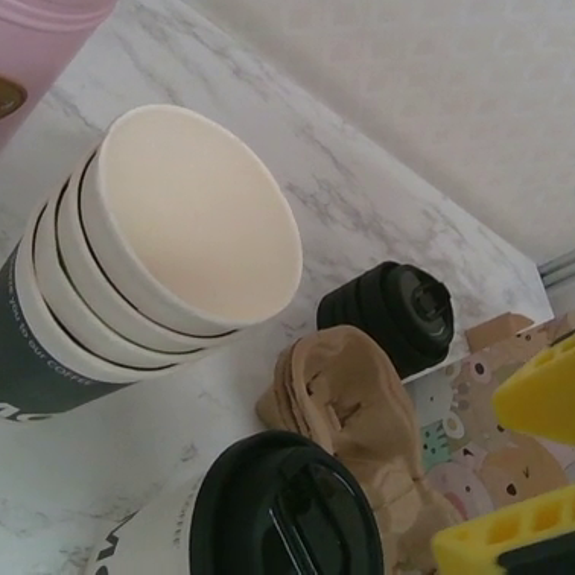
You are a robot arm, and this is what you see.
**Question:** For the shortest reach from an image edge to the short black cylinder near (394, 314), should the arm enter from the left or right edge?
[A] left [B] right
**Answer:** [B] right

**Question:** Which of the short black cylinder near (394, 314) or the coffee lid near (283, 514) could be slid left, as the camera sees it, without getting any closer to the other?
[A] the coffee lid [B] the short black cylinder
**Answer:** [A] the coffee lid

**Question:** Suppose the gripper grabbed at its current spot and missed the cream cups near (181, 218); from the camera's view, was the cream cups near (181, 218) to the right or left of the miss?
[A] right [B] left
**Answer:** [B] left

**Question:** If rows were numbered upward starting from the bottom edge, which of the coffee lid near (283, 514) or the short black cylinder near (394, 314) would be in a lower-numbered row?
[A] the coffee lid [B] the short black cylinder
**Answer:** [A] the coffee lid

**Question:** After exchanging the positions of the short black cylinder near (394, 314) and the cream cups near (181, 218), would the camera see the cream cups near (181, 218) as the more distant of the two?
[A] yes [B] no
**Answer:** [A] yes

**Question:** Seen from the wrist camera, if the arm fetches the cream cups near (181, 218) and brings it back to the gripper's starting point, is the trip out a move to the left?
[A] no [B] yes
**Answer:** [B] yes

